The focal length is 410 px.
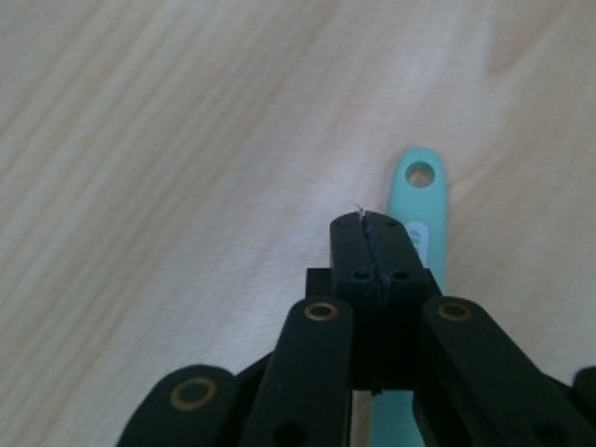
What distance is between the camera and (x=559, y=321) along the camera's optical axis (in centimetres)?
10.4

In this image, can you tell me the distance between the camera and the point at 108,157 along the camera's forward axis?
0.14 m

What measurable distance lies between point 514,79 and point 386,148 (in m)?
0.04

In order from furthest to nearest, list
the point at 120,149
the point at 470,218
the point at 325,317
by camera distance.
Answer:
the point at 120,149 > the point at 470,218 > the point at 325,317

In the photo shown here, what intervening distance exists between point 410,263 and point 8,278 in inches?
5.12

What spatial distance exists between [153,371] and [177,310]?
19mm

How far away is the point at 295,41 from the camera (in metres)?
0.13

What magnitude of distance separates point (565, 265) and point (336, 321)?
77 mm

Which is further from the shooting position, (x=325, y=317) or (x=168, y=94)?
(x=168, y=94)

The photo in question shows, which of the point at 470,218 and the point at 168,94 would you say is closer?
the point at 470,218

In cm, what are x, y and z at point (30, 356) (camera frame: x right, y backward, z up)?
(-8.3, -13.0, -4.1)

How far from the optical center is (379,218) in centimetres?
9.4

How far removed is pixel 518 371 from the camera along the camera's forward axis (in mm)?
54

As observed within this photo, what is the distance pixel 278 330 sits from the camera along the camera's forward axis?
0.12 m

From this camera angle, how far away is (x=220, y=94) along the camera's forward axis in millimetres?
134

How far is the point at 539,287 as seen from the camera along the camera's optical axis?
0.11 meters

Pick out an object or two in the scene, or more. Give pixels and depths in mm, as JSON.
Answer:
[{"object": "teal utensil handle", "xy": [421, 192], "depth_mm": 114}]

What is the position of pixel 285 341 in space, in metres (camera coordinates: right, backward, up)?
(-0.002, -0.064, -0.019)
